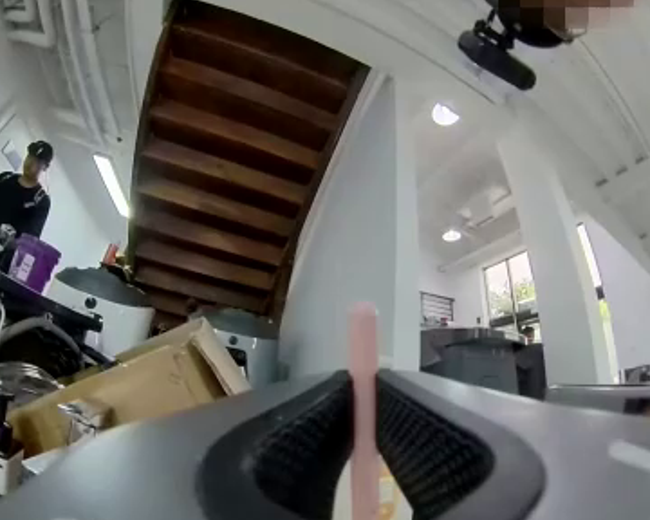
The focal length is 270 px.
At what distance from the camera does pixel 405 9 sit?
1097mm

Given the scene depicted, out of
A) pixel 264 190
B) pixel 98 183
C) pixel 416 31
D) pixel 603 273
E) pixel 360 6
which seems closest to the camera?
pixel 360 6

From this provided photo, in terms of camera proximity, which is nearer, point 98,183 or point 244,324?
point 244,324

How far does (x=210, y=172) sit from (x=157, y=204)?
52.3cm

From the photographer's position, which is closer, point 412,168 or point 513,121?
point 412,168

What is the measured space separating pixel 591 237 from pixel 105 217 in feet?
24.617

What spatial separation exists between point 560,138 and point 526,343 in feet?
5.621

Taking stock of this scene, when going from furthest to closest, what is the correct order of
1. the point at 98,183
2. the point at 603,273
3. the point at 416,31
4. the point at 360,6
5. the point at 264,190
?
the point at 603,273 > the point at 98,183 > the point at 264,190 > the point at 416,31 > the point at 360,6

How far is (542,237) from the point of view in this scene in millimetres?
1111

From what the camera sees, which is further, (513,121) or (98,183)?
(98,183)

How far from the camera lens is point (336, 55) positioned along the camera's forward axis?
4.452 ft

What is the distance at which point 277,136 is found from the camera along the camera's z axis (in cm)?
165.2

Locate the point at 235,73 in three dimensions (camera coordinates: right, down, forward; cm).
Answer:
(-55.4, -110.1, 139.0)

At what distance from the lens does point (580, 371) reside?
2.689ft

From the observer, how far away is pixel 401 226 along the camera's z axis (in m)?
0.901

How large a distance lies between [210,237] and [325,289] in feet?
3.412

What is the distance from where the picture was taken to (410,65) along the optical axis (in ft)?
3.953

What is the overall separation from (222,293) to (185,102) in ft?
4.812

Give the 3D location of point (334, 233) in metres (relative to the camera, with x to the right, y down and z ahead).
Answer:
(0.056, -0.149, 1.537)

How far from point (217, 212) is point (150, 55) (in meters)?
1.094

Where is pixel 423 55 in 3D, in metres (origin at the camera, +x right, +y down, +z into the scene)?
(0.495, -1.065, 1.136)

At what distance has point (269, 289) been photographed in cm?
222.6

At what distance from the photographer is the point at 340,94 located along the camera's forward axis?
57.40 inches
